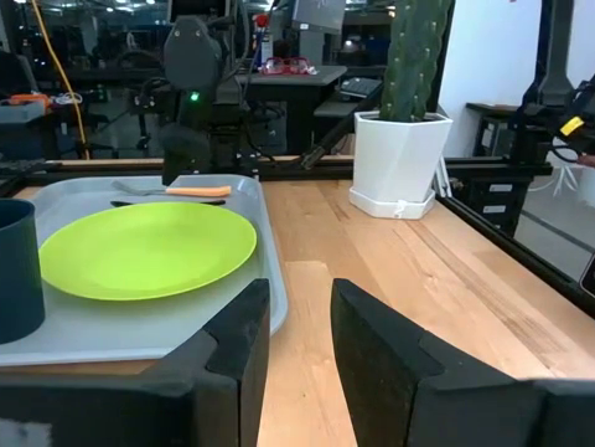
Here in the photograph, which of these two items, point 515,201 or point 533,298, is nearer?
point 533,298

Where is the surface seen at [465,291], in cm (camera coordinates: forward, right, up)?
(42.6, 17.1, -6.9)

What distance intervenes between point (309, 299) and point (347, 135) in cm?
47.1

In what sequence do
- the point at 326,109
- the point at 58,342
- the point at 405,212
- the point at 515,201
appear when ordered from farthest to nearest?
the point at 326,109 > the point at 515,201 > the point at 405,212 > the point at 58,342

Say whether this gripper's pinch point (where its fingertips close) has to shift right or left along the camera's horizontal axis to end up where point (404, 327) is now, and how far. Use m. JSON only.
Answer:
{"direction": "right", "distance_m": 0.020}

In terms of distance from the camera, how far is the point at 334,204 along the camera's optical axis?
2.113 ft

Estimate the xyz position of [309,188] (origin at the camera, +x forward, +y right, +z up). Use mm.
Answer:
(712, 19, 62)

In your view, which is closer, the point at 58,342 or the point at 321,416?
the point at 321,416

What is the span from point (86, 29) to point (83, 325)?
3501 mm

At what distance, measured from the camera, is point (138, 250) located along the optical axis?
47.0 cm

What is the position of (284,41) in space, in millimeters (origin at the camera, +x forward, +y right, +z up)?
(1294, -44, 584)

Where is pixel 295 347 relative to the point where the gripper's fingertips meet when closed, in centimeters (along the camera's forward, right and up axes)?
(22.5, -0.3, -8.3)

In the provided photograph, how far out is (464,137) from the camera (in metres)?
2.56

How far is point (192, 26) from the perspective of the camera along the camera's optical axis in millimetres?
420

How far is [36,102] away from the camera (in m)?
1.82

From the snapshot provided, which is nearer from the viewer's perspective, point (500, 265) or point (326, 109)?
point (500, 265)

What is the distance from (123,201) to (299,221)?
0.28 m

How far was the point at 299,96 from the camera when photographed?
3.651 ft

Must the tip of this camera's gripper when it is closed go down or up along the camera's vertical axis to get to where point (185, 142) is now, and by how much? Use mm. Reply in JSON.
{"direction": "up", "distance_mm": 117}

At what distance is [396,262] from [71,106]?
226.1 centimetres

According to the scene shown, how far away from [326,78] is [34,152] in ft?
5.61

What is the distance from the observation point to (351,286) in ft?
0.33

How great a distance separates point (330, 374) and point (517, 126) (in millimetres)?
682

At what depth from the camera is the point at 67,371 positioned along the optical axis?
0.29m

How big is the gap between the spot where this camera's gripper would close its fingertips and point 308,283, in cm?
32.0

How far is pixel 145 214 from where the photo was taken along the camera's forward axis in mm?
547

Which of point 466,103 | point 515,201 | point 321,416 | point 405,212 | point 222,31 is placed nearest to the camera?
point 321,416
